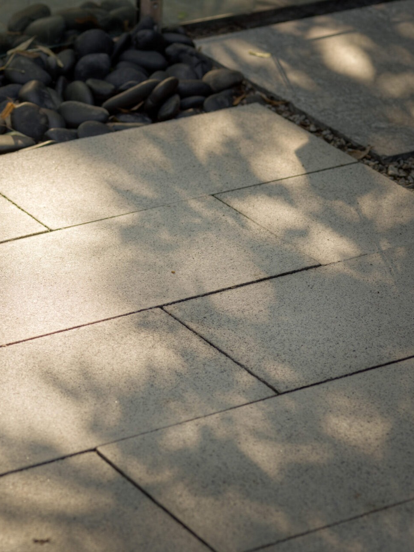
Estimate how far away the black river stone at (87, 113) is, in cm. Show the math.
Edge pixels: (58, 109), (108, 119)
Actual size ≈ 35.2 cm
Size in pixels = √((108 − 58)² + (119 − 109)²) = 51 px
Focal length ≈ 910 px
Distance from the camera = focal length × actual size / size in pixels = 910 × 35.2 / 51 = 628.1 cm
